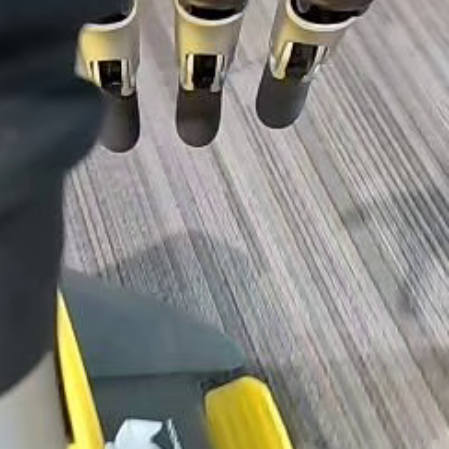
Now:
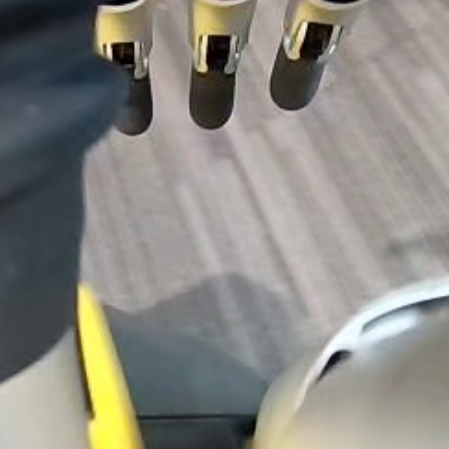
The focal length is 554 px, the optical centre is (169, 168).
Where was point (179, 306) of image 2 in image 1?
[139, 262]
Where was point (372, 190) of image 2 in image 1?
[336, 146]
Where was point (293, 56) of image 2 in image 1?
moved
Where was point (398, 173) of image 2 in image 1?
[363, 129]
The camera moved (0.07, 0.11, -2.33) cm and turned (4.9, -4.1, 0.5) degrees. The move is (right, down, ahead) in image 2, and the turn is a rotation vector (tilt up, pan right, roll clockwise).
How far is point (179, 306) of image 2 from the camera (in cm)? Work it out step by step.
Same point in image 1: (139, 262)
Lens distortion: small
Corrected for the turn = (139, 262) rotated by (-4.9, 4.1, -0.5) degrees = (180, 312)
Parallax in y = 312 − 306 = 6 px, too small to triangulate
Depth ≈ 70.4 cm
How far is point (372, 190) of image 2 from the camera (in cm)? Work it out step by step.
Same point in image 1: (336, 146)
Lens distortion: small
Corrected for the turn = (336, 146) rotated by (-4.9, 4.1, -0.5) degrees = (380, 192)
Parallax in x = 380 − 372 = 8 px, too small to triangulate
Depth ≈ 63.8 cm
